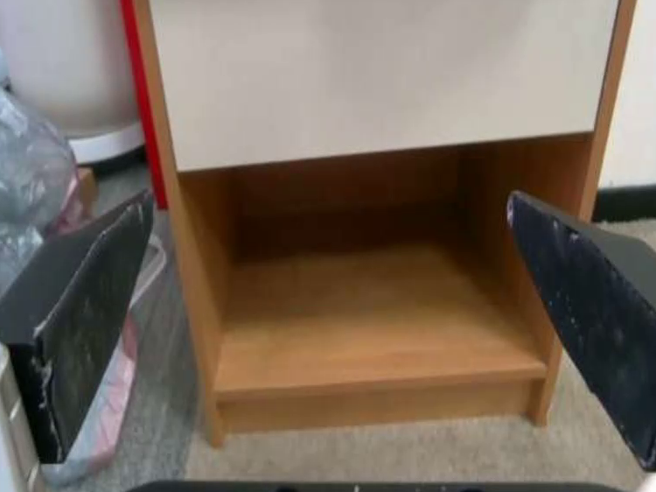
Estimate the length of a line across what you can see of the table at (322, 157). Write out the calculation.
Real size ≈ 38.2 cm
Edge pixels: (160, 168), (605, 140)
Apparent size = √((605 - 160)² + (168 - 140)²) = 446 px
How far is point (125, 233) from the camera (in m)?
0.105
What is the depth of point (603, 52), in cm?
33.0
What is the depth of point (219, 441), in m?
0.492
